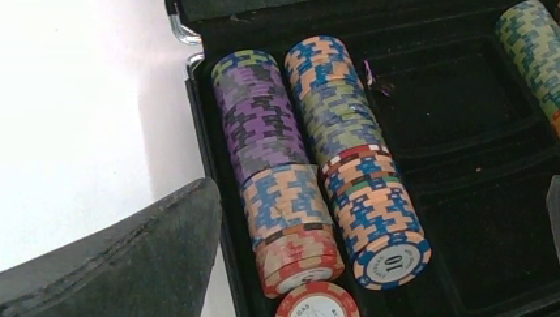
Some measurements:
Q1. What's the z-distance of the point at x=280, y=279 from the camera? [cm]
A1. 26.4

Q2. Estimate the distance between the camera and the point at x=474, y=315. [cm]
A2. 26.4

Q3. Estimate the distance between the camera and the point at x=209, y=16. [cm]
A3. 34.9

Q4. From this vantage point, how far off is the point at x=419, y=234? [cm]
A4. 27.2

